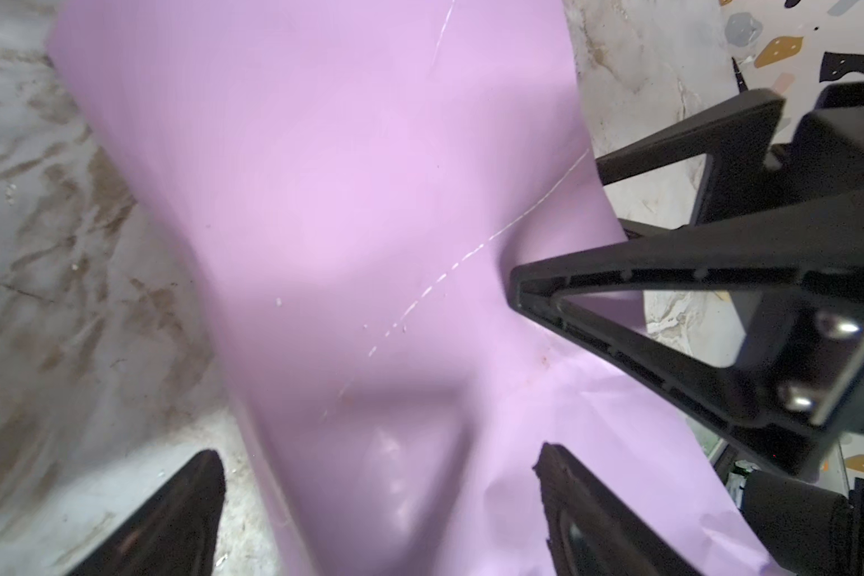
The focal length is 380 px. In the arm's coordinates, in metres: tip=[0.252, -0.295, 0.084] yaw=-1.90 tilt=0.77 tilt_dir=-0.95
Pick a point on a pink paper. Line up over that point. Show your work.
Pink paper: pixel (324, 89)
Spot straight below the gripper: (379, 477)
Error right in the picture ≈ -0.021 m
Error up in the picture ≈ 0.085 m
Picture right, in the arm's axes = (cos(yaw), sin(yaw)) = (cos(-1.90), sin(-1.90)) = (-0.323, -0.946)
Picture up, in the arm's axes = (-sin(yaw), cos(yaw)) = (0.946, -0.323)
Move = error right × picture right + error up × picture up = -0.021 × (-0.323, -0.946) + 0.085 × (0.946, -0.323) = (0.087, -0.008) m
Target = tip + move = (0.252, -0.295) + (0.087, -0.008) = (0.339, -0.303) m
Length of the move = √(0.087² + (-0.008)²) = 0.087 m
Lined up to begin with (within 0.02 m)? 0.087 ≥ 0.02, so no
